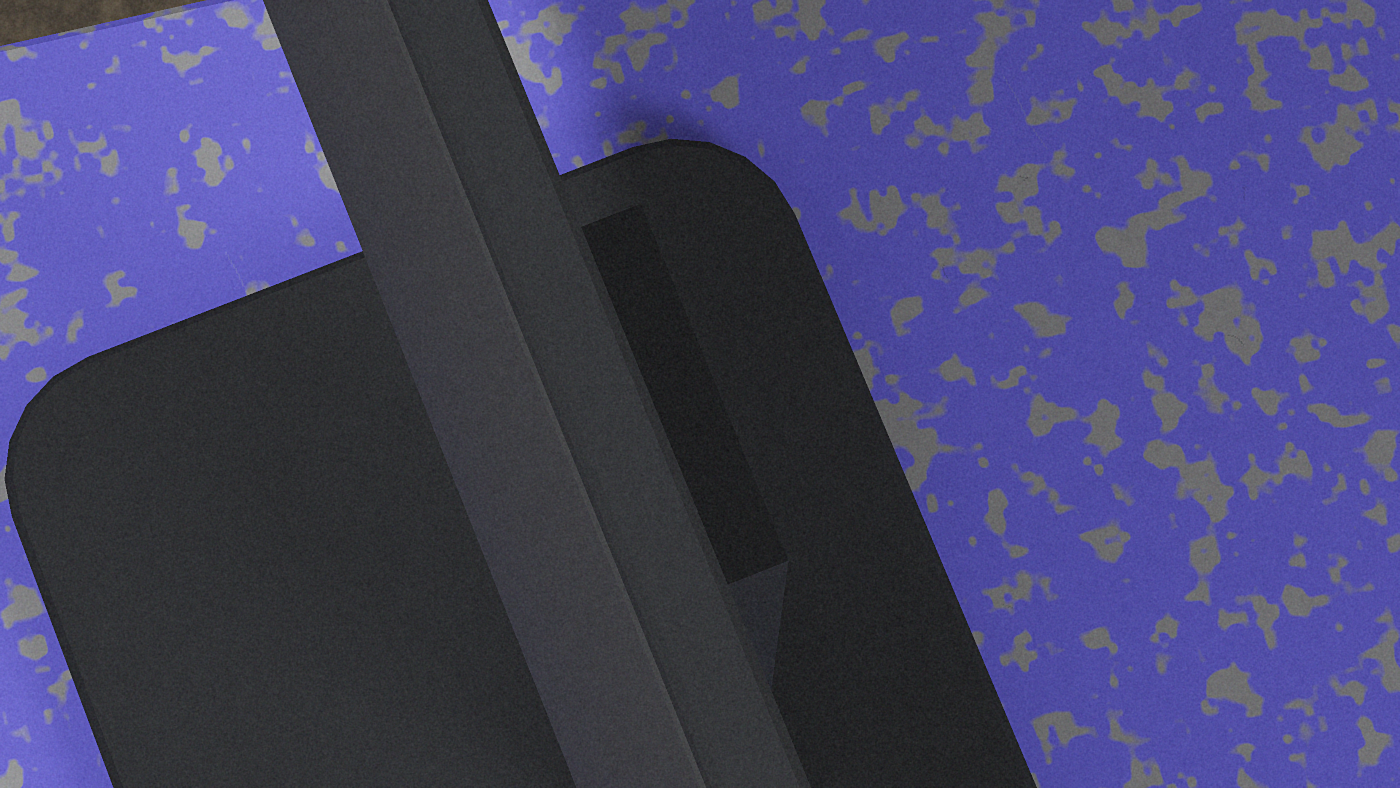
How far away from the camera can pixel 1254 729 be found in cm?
88.6

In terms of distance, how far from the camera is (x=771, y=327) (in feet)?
2.934

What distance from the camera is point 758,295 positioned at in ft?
2.939

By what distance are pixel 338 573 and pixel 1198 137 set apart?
199mm

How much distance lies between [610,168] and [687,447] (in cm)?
29.5

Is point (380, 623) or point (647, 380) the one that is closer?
point (647, 380)

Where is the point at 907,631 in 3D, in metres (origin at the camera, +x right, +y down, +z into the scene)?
(0.041, 0.047, 0.880)

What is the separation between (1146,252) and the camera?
35.77 inches

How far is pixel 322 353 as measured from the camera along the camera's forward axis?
892 millimetres

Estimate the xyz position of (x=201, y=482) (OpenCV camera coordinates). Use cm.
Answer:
(-10.0, 1.8, 88.6)

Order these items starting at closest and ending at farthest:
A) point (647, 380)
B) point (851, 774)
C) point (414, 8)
1. point (414, 8)
2. point (647, 380)
3. point (851, 774)

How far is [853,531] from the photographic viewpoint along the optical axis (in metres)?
0.885

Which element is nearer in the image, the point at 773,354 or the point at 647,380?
the point at 647,380

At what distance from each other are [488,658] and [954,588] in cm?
9.6

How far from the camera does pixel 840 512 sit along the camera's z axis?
886 millimetres

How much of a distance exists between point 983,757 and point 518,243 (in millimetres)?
494

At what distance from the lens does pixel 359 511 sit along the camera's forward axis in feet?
2.904

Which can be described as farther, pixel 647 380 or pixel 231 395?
pixel 231 395

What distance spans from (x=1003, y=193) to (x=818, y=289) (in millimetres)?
46

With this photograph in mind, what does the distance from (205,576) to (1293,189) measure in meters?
0.237

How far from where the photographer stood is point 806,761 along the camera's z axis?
0.874 metres

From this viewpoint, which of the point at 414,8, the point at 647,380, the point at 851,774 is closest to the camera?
the point at 414,8

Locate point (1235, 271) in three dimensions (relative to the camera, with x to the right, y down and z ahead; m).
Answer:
(0.110, -0.025, 0.908)
